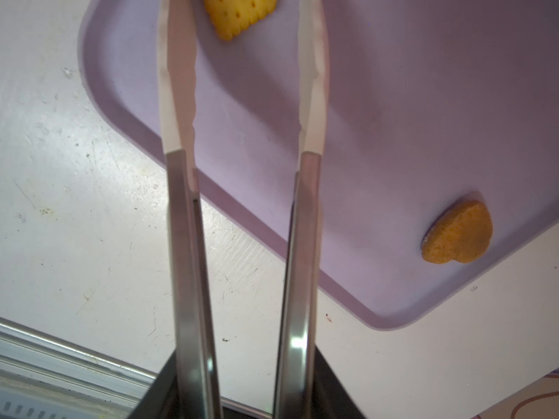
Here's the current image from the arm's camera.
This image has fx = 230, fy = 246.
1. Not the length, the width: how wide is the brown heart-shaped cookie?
Approx. 4.9 cm.
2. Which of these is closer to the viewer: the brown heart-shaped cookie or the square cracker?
The square cracker.
